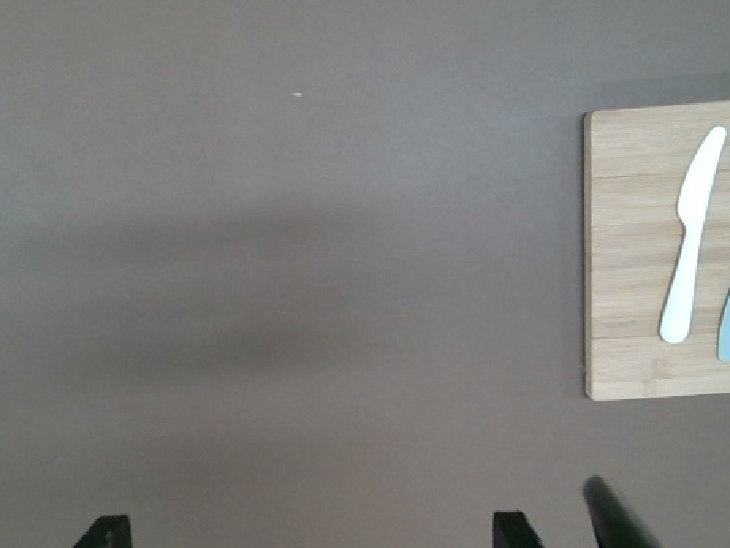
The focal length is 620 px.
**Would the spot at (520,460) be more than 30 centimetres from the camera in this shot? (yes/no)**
yes

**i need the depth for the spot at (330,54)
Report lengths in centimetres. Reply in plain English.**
The camera is separated from the spot at (330,54) by 49.2 centimetres.

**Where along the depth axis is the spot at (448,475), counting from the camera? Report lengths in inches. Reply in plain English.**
From the lens, the spot at (448,475) is about 21.4 inches away.

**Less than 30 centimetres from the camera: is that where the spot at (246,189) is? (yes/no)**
no

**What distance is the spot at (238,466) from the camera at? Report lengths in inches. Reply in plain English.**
The z-distance from the camera to the spot at (238,466) is 21.4 inches.

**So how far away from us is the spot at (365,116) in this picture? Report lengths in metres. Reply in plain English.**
Along the camera's viewing axis, the spot at (365,116) is 0.499 metres out.

